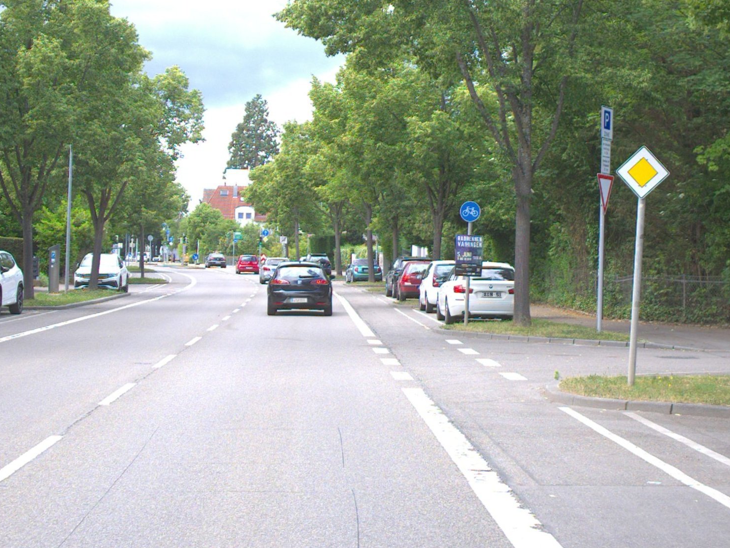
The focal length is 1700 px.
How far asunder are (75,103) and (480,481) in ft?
120

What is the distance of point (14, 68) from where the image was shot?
153 feet

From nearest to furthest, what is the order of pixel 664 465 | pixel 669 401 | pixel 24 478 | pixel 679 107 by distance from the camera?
pixel 24 478, pixel 664 465, pixel 669 401, pixel 679 107

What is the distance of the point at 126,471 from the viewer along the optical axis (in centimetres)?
1204

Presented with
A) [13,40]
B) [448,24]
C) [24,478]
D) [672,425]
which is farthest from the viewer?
[13,40]

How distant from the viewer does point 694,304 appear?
37.5 metres

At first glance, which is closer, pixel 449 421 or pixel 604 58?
pixel 449 421

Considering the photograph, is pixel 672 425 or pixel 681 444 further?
pixel 672 425

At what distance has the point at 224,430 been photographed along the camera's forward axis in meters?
15.1

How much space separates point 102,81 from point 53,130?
330 cm

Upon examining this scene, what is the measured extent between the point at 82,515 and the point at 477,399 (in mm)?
9201

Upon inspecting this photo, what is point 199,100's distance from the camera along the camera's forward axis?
6453 cm

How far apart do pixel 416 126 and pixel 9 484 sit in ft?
141

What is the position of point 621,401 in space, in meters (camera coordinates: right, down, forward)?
(2.63, 1.30, 17.47)

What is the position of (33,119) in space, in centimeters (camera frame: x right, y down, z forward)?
(-927, -431, 4741)

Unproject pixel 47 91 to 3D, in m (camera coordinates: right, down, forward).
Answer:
(-8.82, -5.05, 47.04)

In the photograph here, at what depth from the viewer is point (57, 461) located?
41.2ft

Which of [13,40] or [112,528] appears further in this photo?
[13,40]

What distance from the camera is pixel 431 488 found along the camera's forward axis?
11.4 metres

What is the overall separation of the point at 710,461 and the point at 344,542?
474 cm

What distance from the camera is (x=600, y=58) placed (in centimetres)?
3284

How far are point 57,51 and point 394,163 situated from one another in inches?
476

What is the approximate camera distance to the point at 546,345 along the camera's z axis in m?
29.8
